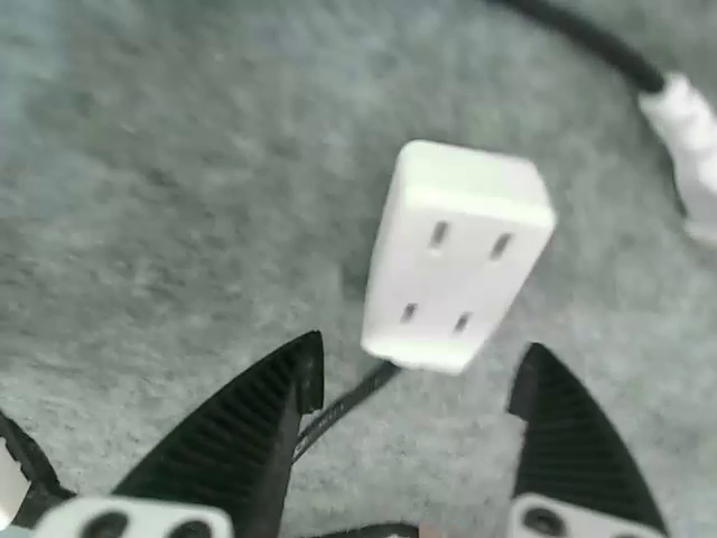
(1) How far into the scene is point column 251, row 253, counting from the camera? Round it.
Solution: about 13 cm
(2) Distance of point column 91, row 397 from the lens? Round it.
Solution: about 16 cm
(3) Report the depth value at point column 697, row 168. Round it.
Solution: about 11 cm
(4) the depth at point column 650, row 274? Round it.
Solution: about 13 cm
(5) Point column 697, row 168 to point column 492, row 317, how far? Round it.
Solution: about 5 cm
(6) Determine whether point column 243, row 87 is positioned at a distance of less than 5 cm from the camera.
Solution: no
